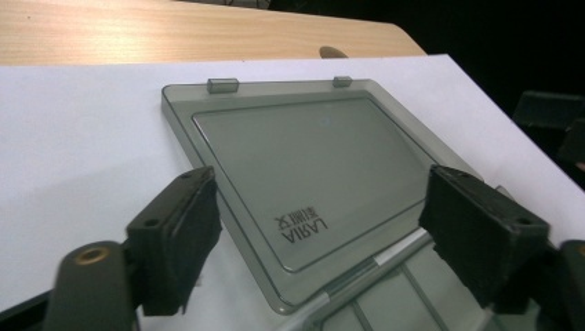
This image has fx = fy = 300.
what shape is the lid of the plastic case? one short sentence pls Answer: The lid is a flat rectangle with rounded corners.
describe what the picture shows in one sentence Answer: A gripper's two black fingers are held over an open, see-through grey plastic case lying on a white sheet on a wooden table.
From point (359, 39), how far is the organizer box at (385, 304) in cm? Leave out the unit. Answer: 36.0
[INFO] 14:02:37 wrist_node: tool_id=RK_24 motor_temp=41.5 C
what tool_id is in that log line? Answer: RK_24
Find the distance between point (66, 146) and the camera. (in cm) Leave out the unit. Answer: 13.5
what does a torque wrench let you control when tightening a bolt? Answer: How much torque is applied
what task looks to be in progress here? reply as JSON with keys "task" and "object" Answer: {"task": "possibly reaching for or handling a case", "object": "open grey plastic case"}
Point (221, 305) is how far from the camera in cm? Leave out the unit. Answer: 12.9
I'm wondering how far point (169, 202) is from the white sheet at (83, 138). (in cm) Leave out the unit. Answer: 9.8
